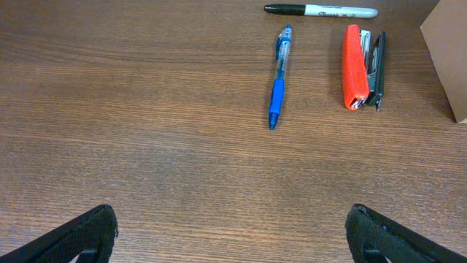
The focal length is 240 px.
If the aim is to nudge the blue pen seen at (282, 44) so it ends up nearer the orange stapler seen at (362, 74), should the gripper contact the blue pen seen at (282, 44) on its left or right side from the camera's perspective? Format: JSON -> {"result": "left"}
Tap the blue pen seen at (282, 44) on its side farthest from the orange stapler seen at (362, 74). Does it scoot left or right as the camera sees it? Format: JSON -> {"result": "right"}
